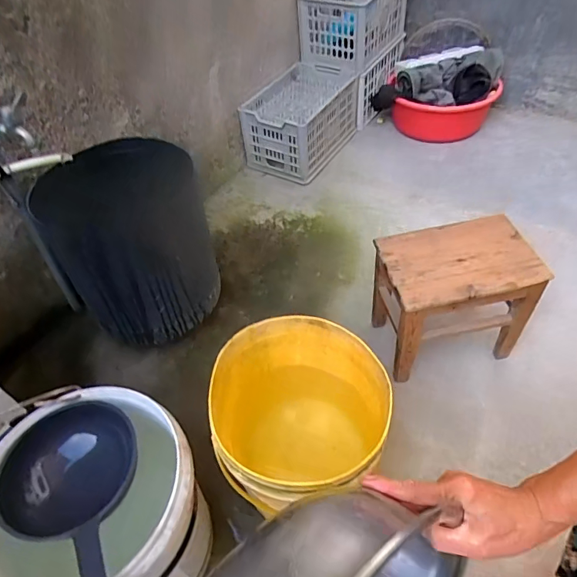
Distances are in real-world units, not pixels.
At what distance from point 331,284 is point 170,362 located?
0.53 metres

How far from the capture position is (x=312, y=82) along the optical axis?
174.1 centimetres

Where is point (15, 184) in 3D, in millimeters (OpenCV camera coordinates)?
(-605, -230, 969)

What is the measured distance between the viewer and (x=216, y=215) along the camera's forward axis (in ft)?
5.10

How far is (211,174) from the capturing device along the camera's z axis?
161.5 cm

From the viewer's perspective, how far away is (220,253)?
144.9cm

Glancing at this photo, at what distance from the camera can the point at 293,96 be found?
1.70 meters

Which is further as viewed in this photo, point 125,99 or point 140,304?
point 125,99

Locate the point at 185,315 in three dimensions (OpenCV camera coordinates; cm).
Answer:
(-26.4, 7.0, 112.2)

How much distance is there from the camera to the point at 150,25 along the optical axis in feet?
3.87

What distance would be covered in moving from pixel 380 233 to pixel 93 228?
0.98m

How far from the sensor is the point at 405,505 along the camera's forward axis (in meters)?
0.37

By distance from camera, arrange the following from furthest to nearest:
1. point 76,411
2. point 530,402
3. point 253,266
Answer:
point 253,266, point 530,402, point 76,411

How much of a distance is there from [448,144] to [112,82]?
130.8 cm

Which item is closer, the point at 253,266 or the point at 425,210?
the point at 253,266

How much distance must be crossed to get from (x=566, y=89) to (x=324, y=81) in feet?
3.23

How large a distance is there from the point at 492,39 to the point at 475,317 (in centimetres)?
144.8

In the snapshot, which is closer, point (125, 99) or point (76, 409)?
point (76, 409)

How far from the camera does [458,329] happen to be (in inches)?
39.30

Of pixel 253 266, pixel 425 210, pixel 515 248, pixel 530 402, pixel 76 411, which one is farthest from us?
pixel 425 210

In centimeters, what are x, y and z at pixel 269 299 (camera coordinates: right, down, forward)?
(-5.8, 3.3, 133.5)

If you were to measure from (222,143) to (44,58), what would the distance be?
2.241ft

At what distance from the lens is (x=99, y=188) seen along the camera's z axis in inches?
37.62
